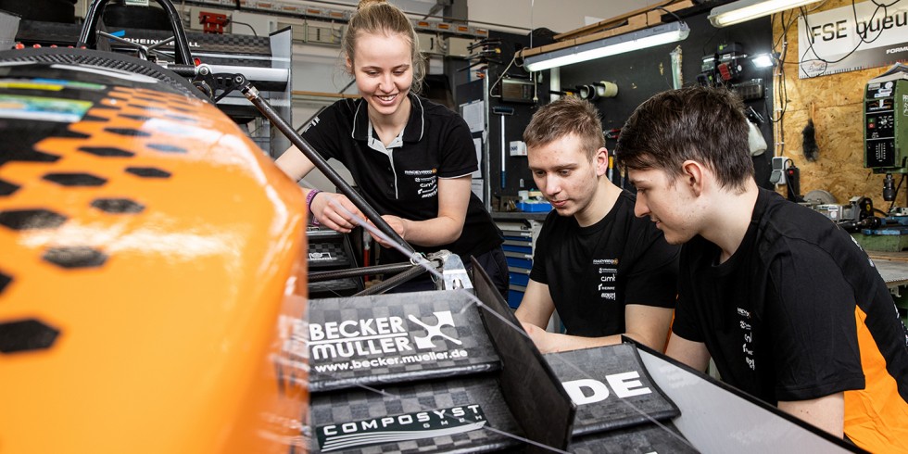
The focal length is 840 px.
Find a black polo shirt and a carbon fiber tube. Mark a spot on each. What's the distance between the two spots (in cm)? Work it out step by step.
Black polo shirt: pixel (406, 167), depth: about 225.0 cm
Carbon fiber tube: pixel (323, 166), depth: about 181.2 cm
Gap across the image: about 15.7 cm
Depth gap = 225.0 - 181.2 = 43.8 cm
Distance = sqrt(gap across the image^2 + depth gap^2) = sqrt(15.7^2 + 43.8^2) = 46.5 cm
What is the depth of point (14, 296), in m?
0.871
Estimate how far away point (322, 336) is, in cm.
131.3
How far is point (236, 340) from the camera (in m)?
0.900
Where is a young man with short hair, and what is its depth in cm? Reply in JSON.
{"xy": [590, 242], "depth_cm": 229.9}
